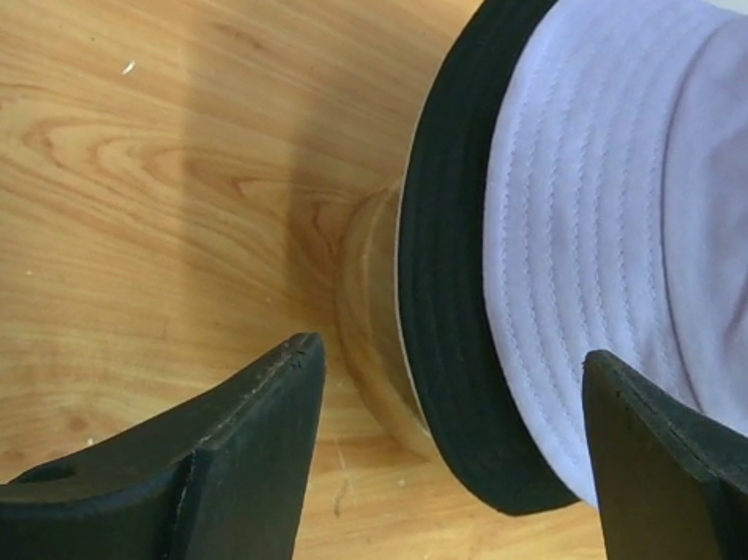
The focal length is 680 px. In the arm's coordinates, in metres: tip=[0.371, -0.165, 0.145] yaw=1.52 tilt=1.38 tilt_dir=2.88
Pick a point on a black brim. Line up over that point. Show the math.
Black brim: at (486, 448)
Going straight down, the gripper lands at: (159, 428)
Offset right in the image ≈ 0.075 m
Offset up in the image ≈ -0.003 m
Image right, in the arm's axes = (cos(yaw), sin(yaw)) = (cos(1.52), sin(1.52)) = (0.051, 0.999)
Image up, in the arm's axes = (-sin(yaw), cos(yaw)) = (-0.999, 0.051)
Move = offset right · image right + offset up · image up = 0.075 · (0.051, 0.999) + (-0.003) · (-0.999, 0.051) = (0.007, 0.075) m
New position = tip + move = (0.371, -0.165) + (0.007, 0.075) = (0.378, -0.090) m
Length of the move = √(0.007² + 0.075²) = 0.075 m
Lined up before the move (within 0.02 m)? 0.075 ≥ 0.02, so no
